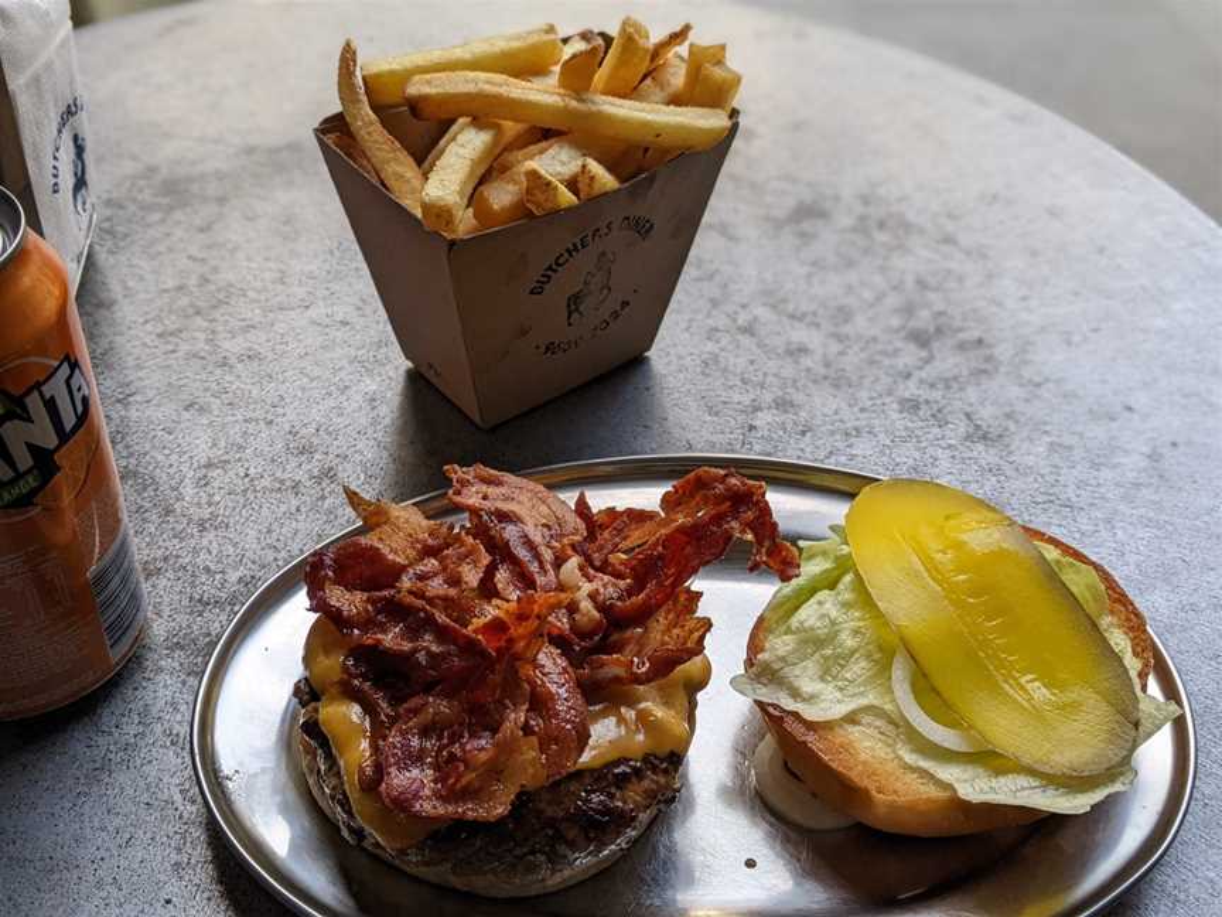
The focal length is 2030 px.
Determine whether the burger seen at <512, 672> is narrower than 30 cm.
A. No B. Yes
B
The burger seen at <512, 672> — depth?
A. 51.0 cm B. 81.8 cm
A
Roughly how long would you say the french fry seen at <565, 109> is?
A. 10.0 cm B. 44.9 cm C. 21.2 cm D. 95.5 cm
A
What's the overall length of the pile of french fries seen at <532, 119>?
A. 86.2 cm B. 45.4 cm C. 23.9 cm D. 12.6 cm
D
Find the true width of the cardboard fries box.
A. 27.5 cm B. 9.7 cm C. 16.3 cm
B
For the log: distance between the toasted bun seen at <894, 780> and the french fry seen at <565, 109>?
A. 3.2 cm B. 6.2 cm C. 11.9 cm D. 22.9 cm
D
